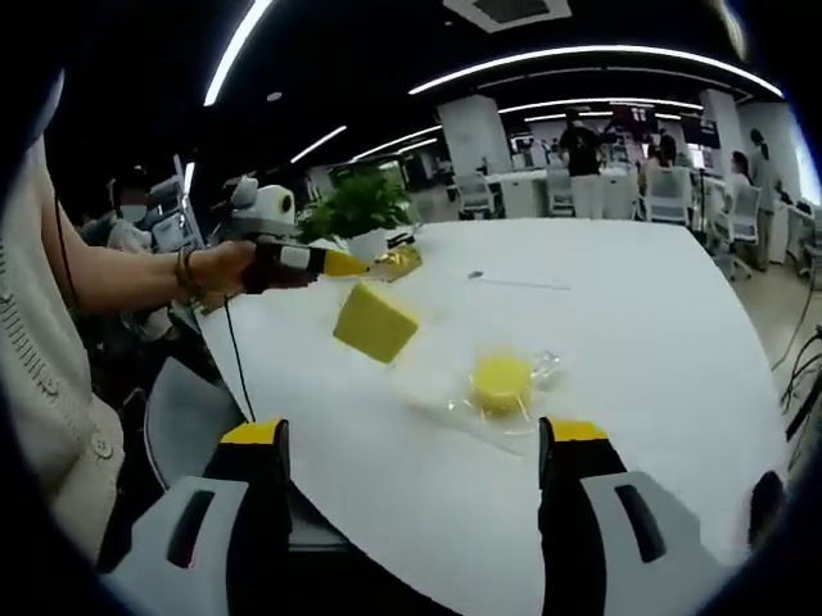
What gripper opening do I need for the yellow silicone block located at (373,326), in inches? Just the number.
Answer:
3.3
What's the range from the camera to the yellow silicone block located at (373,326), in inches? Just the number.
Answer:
12.0
